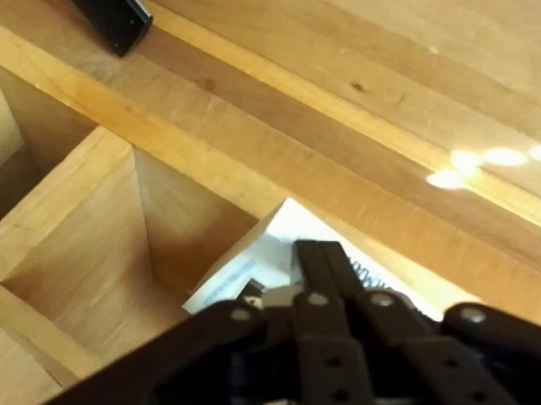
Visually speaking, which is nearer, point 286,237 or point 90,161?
point 286,237

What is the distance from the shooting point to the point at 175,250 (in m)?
0.28

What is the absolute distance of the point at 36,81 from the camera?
23.1cm

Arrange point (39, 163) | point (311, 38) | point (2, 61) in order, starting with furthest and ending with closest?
point (311, 38)
point (39, 163)
point (2, 61)

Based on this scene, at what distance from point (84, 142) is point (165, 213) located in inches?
2.12

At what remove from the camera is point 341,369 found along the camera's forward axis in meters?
0.10

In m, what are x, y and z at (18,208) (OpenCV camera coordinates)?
(-0.094, 0.002, 0.198)

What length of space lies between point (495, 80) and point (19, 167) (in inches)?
10.30

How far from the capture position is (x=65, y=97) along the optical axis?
0.748ft

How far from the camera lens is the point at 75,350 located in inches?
6.85

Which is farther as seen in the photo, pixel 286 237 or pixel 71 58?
pixel 71 58

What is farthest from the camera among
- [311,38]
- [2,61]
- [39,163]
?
[311,38]

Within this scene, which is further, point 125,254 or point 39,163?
point 39,163

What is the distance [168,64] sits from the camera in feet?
1.39

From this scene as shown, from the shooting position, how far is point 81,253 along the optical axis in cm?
22.6

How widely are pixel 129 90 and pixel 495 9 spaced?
25.2 centimetres

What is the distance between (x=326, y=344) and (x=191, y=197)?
5.33 inches

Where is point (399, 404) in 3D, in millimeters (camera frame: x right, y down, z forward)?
(22, 35, 98)

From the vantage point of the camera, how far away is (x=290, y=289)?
157mm

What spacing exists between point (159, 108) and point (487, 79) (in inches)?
8.71

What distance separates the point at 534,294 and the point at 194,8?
29.7cm

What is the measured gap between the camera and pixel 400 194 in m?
0.39

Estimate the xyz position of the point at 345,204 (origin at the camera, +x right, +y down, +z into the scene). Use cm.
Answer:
(5.2, 0.2, 39.2)
